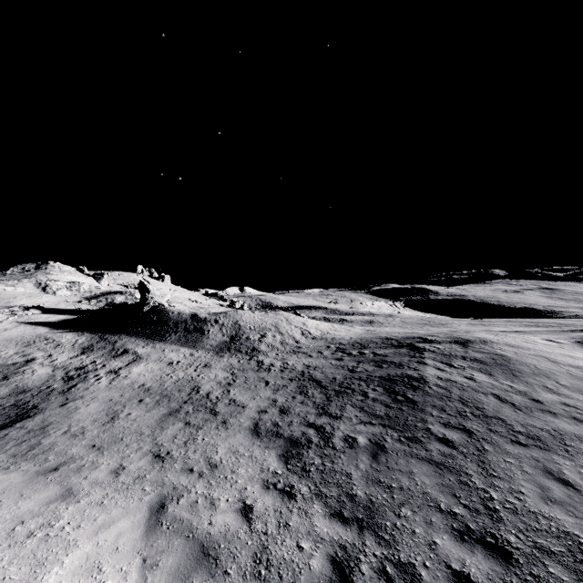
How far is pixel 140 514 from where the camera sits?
627 centimetres

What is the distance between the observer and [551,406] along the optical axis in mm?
10367

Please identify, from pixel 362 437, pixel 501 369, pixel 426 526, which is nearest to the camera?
pixel 426 526

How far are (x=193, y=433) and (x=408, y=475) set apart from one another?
693 cm

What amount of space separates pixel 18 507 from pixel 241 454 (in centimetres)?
507

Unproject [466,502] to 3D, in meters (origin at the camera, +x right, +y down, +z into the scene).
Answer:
(3.76, 4.53, 6.26)

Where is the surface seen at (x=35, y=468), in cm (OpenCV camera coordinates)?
(-724, 500, 823)

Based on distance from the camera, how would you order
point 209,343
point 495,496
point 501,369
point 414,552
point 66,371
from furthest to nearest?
point 209,343
point 66,371
point 501,369
point 495,496
point 414,552

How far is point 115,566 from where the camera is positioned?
5.10m

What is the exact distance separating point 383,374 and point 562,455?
7.12 meters

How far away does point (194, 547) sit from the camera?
5512mm

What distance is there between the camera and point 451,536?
549 centimetres

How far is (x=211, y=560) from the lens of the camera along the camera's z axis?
5.23m

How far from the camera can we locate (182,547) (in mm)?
5504

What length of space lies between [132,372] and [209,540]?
15382 mm

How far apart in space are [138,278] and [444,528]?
77.3 metres

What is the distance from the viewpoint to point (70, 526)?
5875 millimetres

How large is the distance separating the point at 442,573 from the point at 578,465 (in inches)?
208

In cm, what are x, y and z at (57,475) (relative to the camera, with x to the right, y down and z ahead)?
(-628, 496, 783)

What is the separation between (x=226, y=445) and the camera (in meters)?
9.07

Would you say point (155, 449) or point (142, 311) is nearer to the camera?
point (155, 449)

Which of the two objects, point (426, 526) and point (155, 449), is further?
point (155, 449)

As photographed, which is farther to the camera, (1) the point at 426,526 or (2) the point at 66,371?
(2) the point at 66,371
